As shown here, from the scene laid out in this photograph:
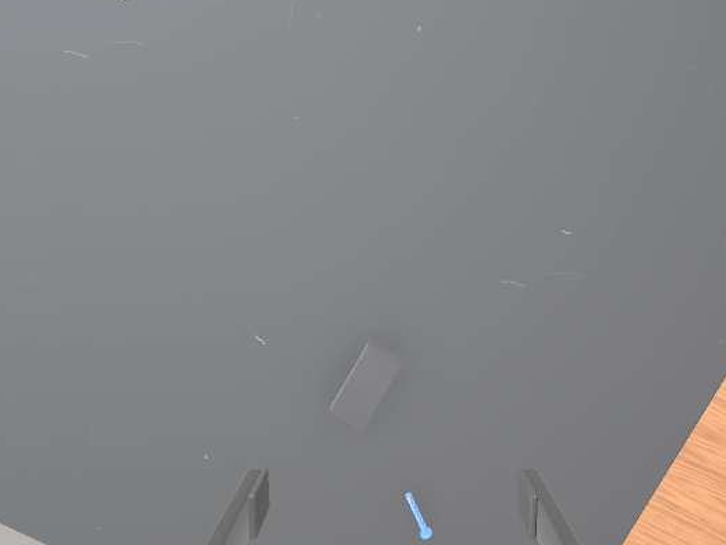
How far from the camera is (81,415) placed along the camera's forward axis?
1.167 ft

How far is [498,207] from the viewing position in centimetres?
32.9

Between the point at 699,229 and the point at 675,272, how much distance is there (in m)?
0.029

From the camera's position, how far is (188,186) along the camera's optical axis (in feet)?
1.109

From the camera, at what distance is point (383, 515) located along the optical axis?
351mm

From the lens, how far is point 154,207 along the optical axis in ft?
1.117

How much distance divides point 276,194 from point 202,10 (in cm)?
11.3

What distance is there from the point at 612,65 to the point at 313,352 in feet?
0.813

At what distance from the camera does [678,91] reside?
1.040 ft

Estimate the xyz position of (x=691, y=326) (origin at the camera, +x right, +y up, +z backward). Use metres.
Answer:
(0.204, -0.033, -0.329)

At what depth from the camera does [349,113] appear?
1.079 ft

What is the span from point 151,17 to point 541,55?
22.8 cm

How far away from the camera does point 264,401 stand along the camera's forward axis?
34.8 centimetres

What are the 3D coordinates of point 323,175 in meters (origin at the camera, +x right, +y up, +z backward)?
(-0.024, 0.058, -0.333)

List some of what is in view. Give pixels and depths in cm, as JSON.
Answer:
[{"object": "bolt", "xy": [424, 529], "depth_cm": 34.5}]
